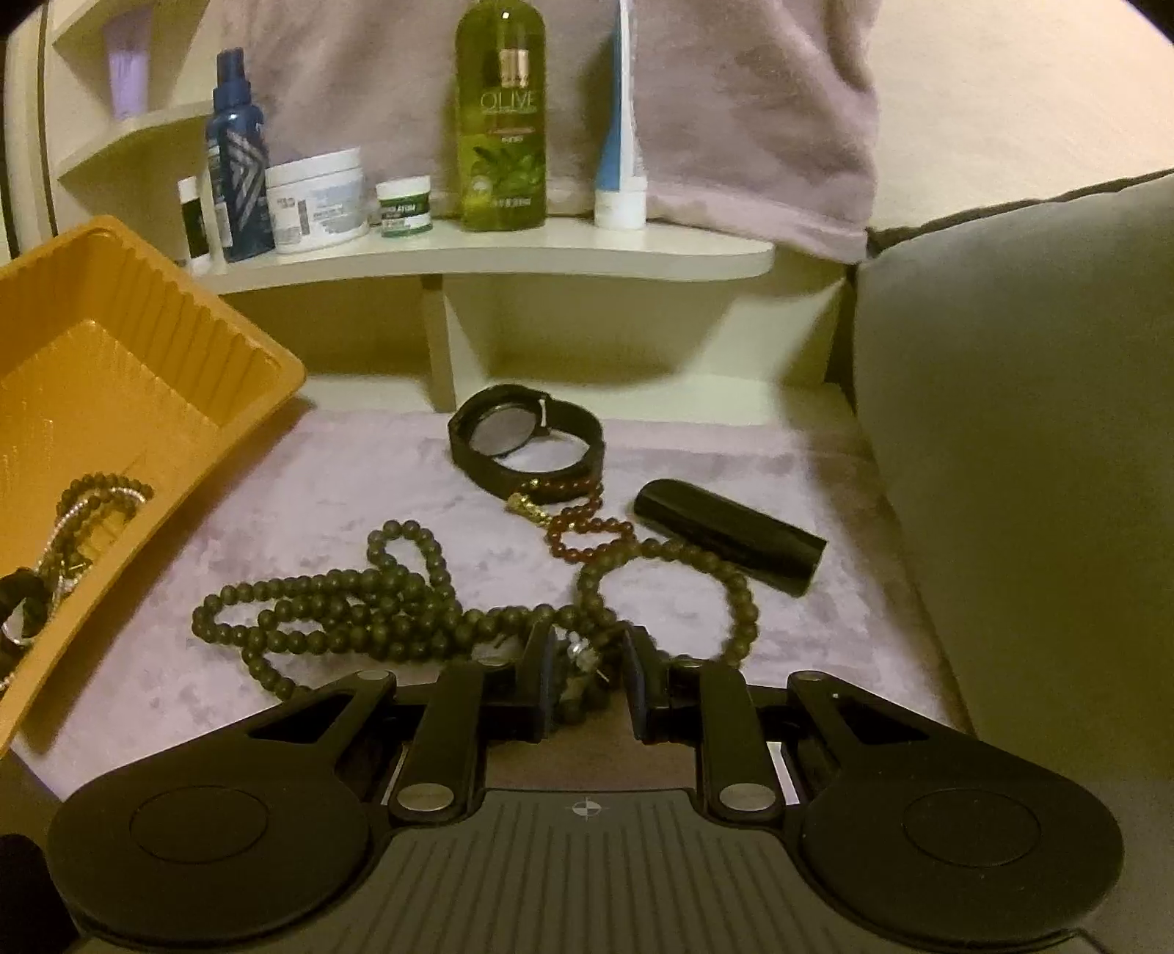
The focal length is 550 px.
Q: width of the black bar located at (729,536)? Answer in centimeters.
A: approximately 2.2 cm
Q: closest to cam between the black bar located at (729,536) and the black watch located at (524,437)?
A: the black bar
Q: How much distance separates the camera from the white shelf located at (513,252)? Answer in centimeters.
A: approximately 23.9 cm
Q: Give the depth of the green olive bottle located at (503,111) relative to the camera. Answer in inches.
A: approximately 8.8 in
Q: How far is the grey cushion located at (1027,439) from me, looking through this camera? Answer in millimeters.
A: approximately 132 mm
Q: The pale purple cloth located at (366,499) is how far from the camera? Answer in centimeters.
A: approximately 24.3 cm
